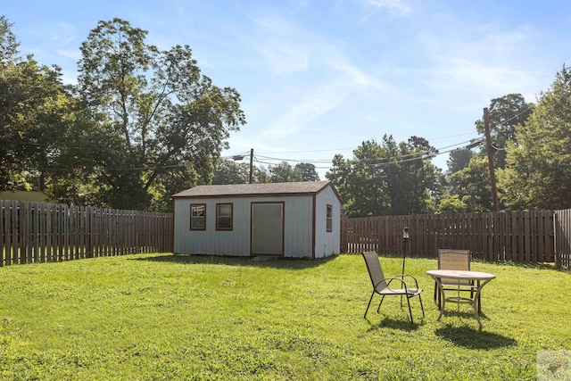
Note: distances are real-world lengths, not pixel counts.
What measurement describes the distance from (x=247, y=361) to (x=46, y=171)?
2599cm

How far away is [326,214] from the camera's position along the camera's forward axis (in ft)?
49.8

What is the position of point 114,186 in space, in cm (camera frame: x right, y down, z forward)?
(-1127, -29, 2598)

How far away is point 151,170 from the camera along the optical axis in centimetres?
2758

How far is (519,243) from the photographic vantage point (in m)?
13.7

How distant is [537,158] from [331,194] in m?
13.9

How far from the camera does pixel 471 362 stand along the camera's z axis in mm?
3795

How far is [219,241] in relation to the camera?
15078 mm

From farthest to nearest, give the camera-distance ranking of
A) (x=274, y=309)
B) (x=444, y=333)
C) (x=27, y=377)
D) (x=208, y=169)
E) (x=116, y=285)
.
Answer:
(x=208, y=169)
(x=116, y=285)
(x=274, y=309)
(x=444, y=333)
(x=27, y=377)

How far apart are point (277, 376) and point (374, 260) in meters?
2.96

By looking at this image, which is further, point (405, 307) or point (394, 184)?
point (394, 184)

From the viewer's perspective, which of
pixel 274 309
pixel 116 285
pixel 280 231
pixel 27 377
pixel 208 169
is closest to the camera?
pixel 27 377

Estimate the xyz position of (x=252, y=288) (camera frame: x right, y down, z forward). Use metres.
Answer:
(-0.65, 1.91, 7.68)

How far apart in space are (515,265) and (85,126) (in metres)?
24.0

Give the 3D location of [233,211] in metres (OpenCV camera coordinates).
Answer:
(-1.97, 0.78, 14.90)

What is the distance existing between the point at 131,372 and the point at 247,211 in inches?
439

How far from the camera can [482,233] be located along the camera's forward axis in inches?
583

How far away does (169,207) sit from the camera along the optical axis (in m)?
29.7

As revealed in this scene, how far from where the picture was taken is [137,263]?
11.5m

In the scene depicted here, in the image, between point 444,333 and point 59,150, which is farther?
point 59,150

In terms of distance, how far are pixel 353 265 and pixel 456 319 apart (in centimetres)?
656

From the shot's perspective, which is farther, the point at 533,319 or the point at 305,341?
the point at 533,319

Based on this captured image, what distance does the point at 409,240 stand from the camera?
1664cm
